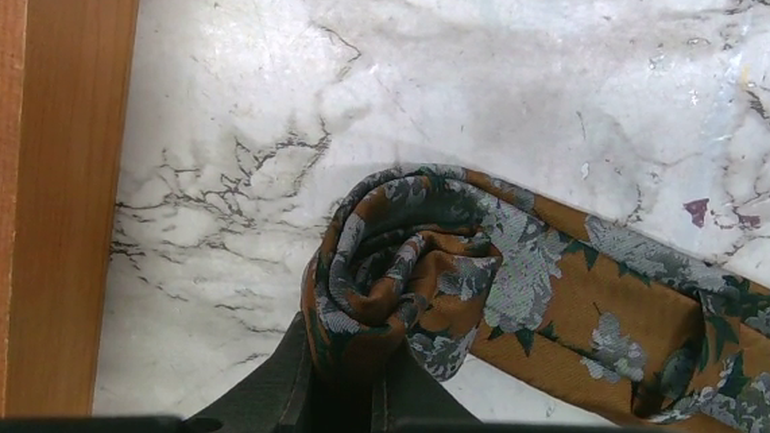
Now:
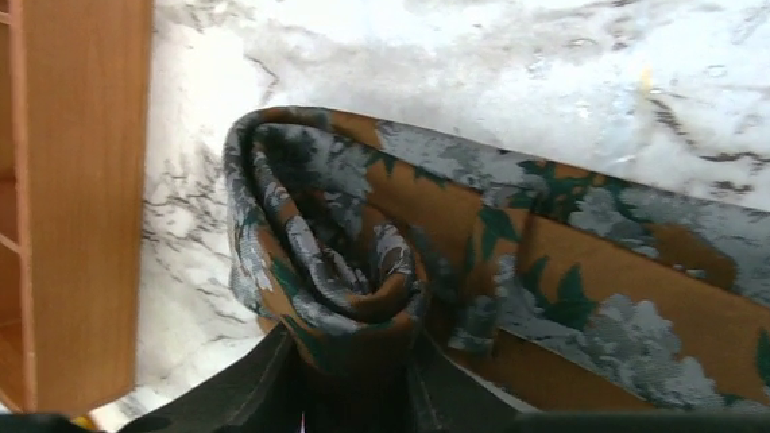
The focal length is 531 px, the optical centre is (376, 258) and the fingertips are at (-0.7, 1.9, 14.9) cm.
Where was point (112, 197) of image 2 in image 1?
[91, 202]
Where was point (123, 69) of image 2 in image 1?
[115, 27]
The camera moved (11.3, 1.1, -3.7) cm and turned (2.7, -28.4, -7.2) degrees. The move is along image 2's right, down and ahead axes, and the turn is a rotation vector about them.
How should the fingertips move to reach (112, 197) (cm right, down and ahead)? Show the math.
In image 1: (91, 202)
Lens distortion: small
With the camera's turn undone = (91, 202) rotated by (-2.7, 28.4, 7.2) degrees = (384, 217)
Shift in x = 384 − 112 = 272 px
Pixels from centre = 384 − 376 = 8 px
Depth = (focal length × move right − pixels from centre × move ahead) ÷ shift = (531 × 11.3 − 8 × (-3.7)) ÷ 272 = (6000.3 − (-29.6)) ÷ 272 = 6029.9 ÷ 272 = 22.2 cm
Right of the camera ≈ -11.2 cm
Down from the camera ≈ -2.6 cm
Offset = (right, down, depth) − fingertips = (-11.2, -2.6, 22.2) − (-0.7, 1.9, 14.9) = (-10.5, -4.5, 7.3) cm
Would the fingertips close on that exact spot? no
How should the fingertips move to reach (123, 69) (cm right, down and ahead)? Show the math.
In image 1: (115, 27)
Lens distortion: small
With the camera's turn undone = (115, 27) rotated by (-2.7, 28.4, 7.2) degrees = (423, 64)
Shift in x = 423 − 123 = 300 px
Pixels from centre = 423 − 376 = 47 px
Depth = (focal length × move right − pixels from centre × move ahead) ÷ shift = (531 × 11.3 − 47 × (-3.7)) ÷ 300 = (6000.3 − (-173.9)) ÷ 300 = 6174.2 ÷ 300 = 20.6 cm
Right of the camera ≈ -10.0 cm
Down from the camera ≈ -7.4 cm
Offset = (right, down, depth) − fingertips = (-10.0, -7.4, 20.6) − (-0.7, 1.9, 14.9) = (-9.3, -9.3, 5.7) cm
Would the fingertips close on that exact spot? no
